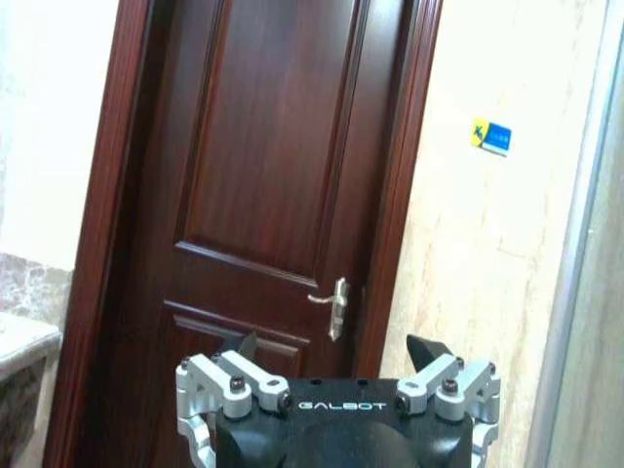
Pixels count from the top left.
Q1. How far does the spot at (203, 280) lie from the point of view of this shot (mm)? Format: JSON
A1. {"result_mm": 888}

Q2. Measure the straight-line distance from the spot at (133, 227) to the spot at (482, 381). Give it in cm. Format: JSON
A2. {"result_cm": 92.0}

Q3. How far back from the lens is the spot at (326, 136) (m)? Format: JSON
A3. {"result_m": 0.938}

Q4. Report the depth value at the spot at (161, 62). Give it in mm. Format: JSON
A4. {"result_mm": 858}

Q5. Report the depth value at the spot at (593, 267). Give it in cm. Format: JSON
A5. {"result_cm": 85.3}

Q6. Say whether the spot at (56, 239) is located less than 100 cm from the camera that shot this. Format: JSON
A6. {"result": true}

